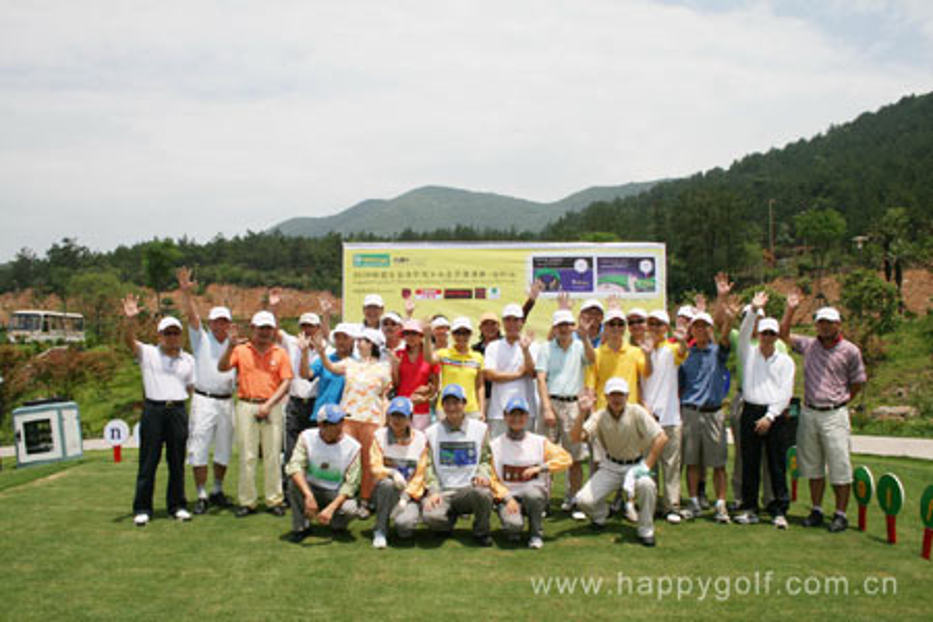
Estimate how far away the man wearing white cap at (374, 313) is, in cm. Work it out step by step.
Opposite edges: (373, 293), (373, 328)
Physical span: about 38.2 cm
Span in the image = 328 - 293 = 35 px
Focal length: about 720 px
Depth = focal length * physical span / span in the image = 720 * 38.2 / 35 = 785.8 cm
